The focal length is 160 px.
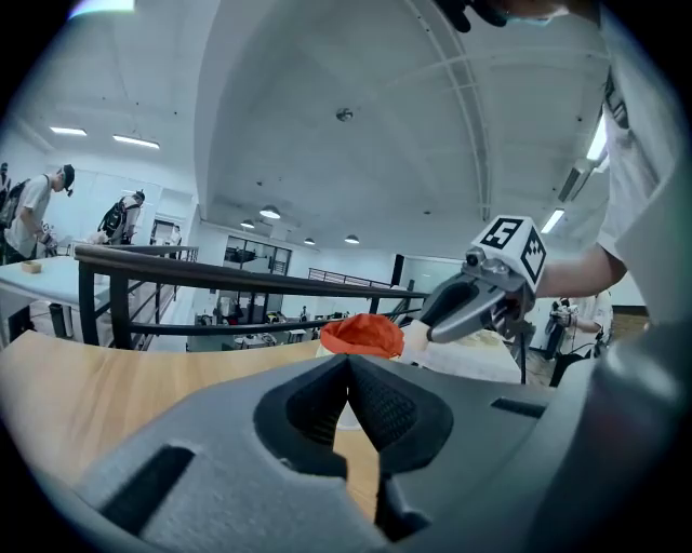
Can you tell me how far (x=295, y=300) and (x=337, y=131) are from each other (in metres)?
6.315

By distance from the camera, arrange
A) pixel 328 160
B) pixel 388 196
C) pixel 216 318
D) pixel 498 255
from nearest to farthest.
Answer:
pixel 498 255 → pixel 328 160 → pixel 388 196 → pixel 216 318

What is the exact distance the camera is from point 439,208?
4.070 meters

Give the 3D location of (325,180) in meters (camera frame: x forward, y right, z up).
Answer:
(3.688, -0.502, 2.322)

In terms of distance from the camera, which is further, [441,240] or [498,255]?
[441,240]

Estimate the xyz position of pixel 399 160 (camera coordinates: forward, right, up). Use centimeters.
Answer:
(273.0, 103.6, 224.3)

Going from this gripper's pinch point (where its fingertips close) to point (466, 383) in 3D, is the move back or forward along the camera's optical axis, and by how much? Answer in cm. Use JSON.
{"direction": "back", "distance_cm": 6.0}

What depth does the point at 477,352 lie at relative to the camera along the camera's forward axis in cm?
81.9

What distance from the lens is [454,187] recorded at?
121.25 inches

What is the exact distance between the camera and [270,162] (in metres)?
3.044

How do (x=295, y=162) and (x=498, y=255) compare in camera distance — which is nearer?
(x=498, y=255)

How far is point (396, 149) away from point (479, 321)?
3.391 meters

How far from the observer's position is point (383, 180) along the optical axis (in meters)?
3.431

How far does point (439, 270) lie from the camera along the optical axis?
5514 mm

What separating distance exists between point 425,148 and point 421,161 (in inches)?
13.44

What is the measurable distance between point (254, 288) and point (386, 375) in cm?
64.5

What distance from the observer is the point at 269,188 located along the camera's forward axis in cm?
408.3

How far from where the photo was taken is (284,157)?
2.895 meters

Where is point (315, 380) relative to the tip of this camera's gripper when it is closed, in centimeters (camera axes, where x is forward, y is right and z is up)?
(-4.1, -2.3, 0.3)

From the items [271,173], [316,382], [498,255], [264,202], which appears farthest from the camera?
[264,202]

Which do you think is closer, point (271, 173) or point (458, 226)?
point (271, 173)

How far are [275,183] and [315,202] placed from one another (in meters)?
1.337

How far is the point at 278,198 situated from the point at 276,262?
117.54 inches

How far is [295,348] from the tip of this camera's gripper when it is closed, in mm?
589

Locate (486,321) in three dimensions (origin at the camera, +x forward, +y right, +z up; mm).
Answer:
(158, 168, -56)

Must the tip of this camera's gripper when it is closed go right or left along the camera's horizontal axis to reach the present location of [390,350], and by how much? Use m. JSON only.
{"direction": "right", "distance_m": 0.076}

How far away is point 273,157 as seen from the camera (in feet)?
9.424
